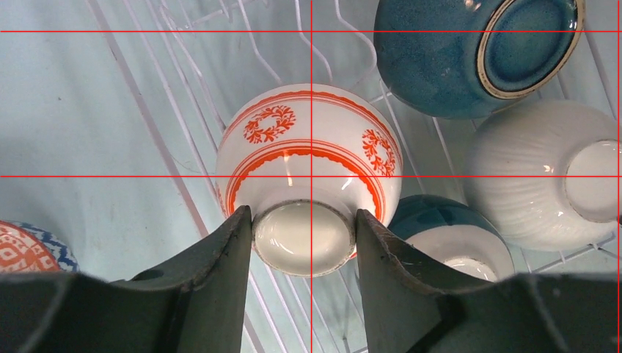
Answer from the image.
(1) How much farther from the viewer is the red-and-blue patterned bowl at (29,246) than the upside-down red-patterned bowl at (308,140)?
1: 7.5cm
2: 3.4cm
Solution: 1
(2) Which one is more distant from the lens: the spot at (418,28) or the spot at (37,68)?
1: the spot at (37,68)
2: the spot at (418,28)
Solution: 1
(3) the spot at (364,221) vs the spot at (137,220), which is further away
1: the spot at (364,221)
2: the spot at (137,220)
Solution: 2
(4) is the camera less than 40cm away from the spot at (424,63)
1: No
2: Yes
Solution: 2
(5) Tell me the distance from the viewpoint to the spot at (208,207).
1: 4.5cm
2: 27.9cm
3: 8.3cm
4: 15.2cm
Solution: 2
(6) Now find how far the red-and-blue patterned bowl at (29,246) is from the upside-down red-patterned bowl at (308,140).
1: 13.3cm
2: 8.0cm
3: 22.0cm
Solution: 3
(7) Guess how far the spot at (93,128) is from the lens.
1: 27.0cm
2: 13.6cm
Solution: 1
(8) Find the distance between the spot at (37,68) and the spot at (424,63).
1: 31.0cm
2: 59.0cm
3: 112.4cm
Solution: 1
